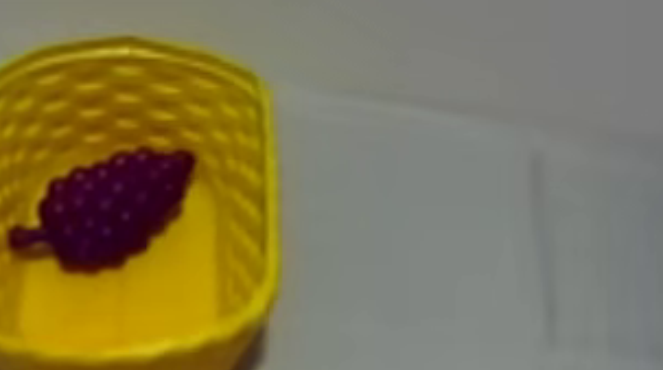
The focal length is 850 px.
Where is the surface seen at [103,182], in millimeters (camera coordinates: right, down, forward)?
(-139, -2, 508)

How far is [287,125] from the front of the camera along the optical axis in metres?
0.632

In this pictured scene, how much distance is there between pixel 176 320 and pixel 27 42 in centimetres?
27.0

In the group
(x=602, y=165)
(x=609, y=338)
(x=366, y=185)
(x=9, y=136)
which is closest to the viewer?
(x=9, y=136)

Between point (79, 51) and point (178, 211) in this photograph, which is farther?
point (178, 211)

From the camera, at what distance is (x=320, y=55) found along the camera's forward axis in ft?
2.107

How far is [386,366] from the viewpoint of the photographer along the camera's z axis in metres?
0.516

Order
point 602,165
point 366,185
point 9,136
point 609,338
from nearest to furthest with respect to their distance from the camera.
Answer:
point 9,136
point 609,338
point 366,185
point 602,165

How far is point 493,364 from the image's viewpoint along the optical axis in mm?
528

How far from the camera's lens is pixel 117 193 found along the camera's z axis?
1.661ft

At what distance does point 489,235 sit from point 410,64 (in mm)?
146

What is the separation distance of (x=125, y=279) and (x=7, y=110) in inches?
5.10

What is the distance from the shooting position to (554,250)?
0.595 metres

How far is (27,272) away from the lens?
509 millimetres

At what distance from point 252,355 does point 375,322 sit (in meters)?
0.082

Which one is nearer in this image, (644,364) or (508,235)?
(644,364)

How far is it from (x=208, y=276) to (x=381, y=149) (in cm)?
17.0

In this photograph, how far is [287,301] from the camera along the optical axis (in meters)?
0.534

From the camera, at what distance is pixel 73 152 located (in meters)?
0.555

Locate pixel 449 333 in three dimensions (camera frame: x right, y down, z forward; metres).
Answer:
(0.076, 0.095, 0.537)

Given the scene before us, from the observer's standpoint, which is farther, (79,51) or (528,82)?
(528,82)

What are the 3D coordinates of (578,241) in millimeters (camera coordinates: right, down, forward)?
(180, 41, 604)

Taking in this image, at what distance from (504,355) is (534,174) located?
16.5 cm
